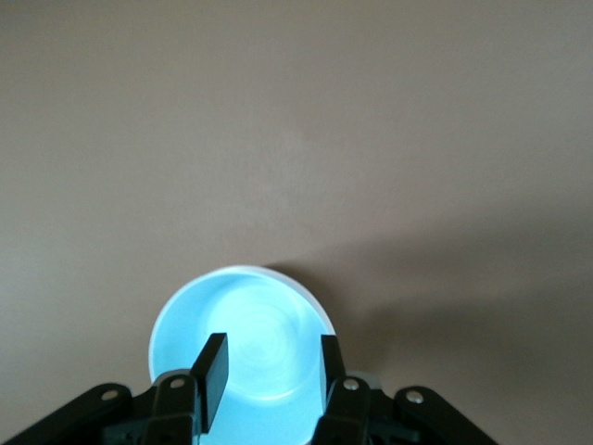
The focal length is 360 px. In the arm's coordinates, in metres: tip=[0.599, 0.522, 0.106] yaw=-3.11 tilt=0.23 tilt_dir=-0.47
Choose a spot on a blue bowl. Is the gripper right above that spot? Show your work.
Blue bowl: at (272, 320)
Spot straight below the gripper: (304, 312)
Gap right in the picture ≈ -0.023 m
Gap up in the picture ≈ -0.007 m
Picture right, in the arm's axes = (cos(yaw), sin(yaw)) = (cos(-3.11), sin(-3.11)) = (-1.000, -0.032)
Picture up, in the arm's axes = (-sin(yaw), cos(yaw)) = (0.032, -1.000)
Move = gap right * picture right + gap up * picture up = -0.023 * (-1.000, -0.032) + (-0.007) * (0.032, -1.000) = (0.023, 0.008) m
Target = tip + move = (0.599, 0.522) + (0.023, 0.008) = (0.622, 0.530) m
Length of the move = sqrt(0.023^2 + 0.008^2) = 0.024 m
Lined up (within 0.02 m)? 0.024 >= 0.02, so no
